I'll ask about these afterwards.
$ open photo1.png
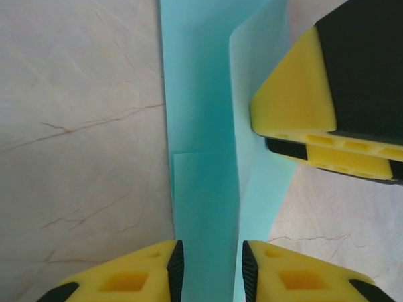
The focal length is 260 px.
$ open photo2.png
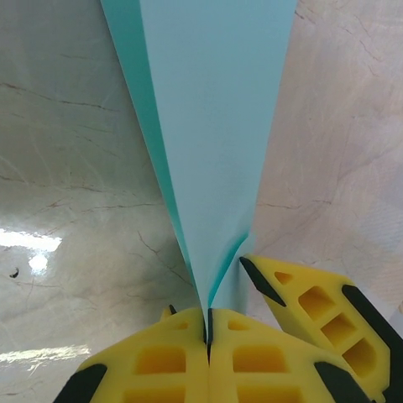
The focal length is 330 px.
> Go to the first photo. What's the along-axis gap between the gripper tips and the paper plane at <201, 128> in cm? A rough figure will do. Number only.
4
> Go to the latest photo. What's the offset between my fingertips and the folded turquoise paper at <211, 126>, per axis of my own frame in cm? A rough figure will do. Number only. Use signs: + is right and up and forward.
[0, 4, 5]
